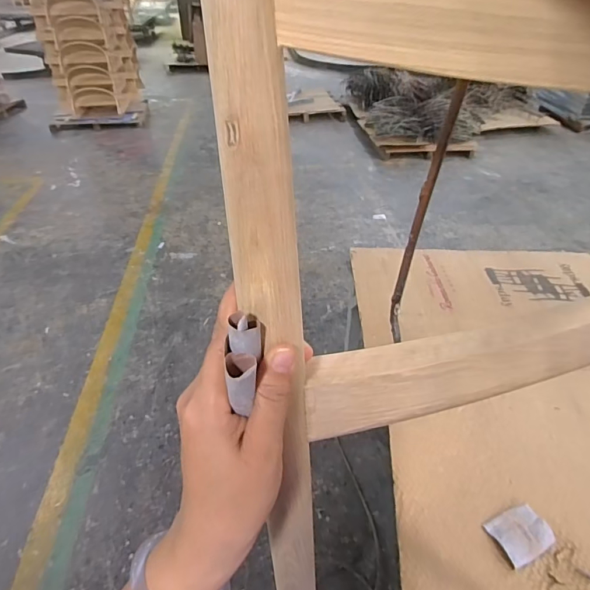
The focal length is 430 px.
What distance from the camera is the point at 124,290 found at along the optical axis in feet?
8.136

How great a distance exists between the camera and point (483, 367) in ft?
1.081

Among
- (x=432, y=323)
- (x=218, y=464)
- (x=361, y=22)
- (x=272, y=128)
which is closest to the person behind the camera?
(x=361, y=22)

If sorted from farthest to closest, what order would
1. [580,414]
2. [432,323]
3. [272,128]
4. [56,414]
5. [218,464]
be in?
1. [56,414]
2. [432,323]
3. [580,414]
4. [218,464]
5. [272,128]

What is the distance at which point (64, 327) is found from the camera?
226.8cm

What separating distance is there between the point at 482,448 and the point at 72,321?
6.911 ft

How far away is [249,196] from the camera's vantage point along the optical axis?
0.203m

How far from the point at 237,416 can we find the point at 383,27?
0.672 ft

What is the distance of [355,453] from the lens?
1715mm

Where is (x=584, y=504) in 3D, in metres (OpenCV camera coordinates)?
(0.630, 0.457, 0.956)

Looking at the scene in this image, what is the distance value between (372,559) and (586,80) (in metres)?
1.602

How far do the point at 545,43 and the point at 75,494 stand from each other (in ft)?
6.151

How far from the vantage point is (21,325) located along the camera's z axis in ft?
7.819

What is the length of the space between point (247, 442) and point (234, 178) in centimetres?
14.4

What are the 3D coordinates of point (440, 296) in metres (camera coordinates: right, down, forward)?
(0.525, 0.005, 1.565)

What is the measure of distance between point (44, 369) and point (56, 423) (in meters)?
0.388

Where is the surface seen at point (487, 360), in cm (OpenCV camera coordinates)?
(14.5, 5.0, 32.8)

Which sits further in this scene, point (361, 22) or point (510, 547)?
point (510, 547)

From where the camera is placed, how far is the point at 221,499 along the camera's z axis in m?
0.235

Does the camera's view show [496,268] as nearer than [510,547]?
No

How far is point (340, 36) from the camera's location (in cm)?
17.3

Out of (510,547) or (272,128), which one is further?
(510,547)

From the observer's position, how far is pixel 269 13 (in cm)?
17.3
